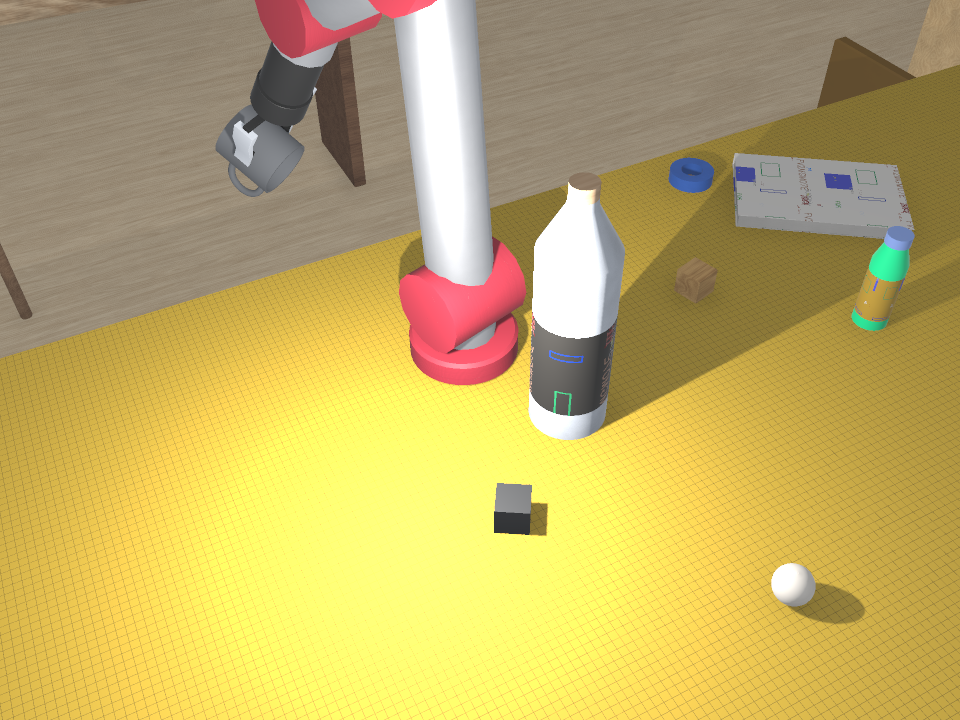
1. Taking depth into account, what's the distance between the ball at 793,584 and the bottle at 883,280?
43.2cm
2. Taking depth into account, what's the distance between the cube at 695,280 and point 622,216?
20.1cm
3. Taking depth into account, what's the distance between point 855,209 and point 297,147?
77.9cm
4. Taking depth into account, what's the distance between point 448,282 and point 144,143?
218.4cm
